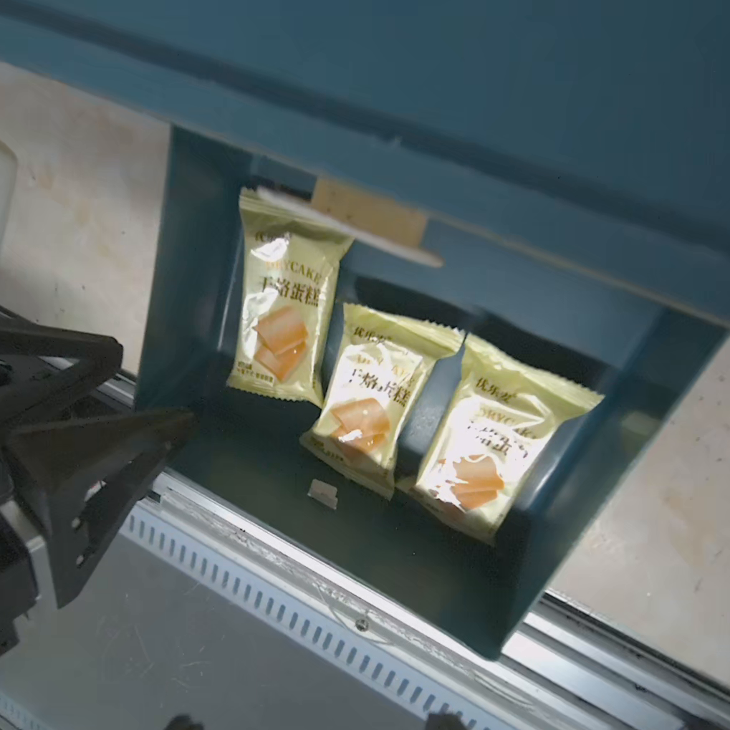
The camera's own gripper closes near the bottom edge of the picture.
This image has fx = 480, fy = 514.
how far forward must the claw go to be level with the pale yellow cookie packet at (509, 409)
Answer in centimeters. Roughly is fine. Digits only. 12
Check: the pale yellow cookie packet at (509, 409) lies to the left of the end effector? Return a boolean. False
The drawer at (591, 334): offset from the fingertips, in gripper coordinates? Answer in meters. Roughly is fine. 0.11 right, 0.03 up, 0.13 forward
